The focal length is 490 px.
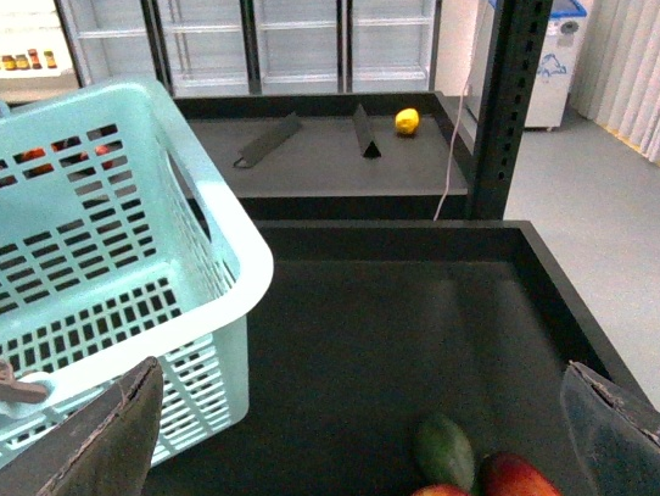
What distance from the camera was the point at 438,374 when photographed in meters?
0.633

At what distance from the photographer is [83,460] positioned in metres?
0.069

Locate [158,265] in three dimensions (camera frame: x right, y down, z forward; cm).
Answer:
(-18.1, 1.8, 51.0)

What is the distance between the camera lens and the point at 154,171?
45.4cm

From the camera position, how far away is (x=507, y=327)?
713mm

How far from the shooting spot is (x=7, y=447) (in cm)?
22.9

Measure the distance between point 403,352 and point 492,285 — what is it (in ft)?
0.742

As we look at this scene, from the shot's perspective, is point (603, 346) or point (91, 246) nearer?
point (91, 246)

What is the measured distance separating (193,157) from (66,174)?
0.528ft

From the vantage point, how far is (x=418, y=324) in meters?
0.720

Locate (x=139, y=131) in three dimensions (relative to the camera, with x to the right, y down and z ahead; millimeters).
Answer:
(-168, -103, 428)

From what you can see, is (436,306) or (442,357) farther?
(436,306)

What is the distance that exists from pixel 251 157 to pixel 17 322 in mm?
847

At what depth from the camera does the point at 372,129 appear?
144.0 cm

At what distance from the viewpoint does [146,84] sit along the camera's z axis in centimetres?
40.9

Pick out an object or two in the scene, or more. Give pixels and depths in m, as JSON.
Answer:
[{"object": "yellow fruit", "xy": [407, 122], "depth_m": 1.373}, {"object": "green fruit", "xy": [446, 450], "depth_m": 0.482}]

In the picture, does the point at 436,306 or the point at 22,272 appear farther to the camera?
the point at 436,306

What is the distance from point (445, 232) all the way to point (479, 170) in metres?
0.119
